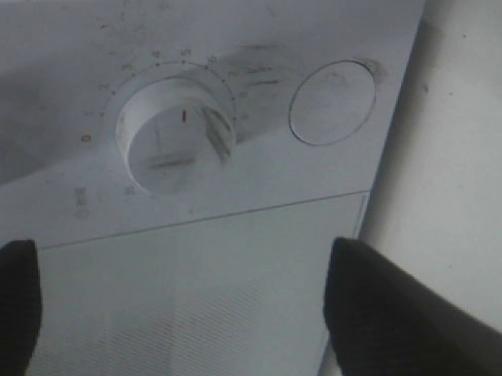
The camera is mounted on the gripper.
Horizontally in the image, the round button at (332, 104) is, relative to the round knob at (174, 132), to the right.
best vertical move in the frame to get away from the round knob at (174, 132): down
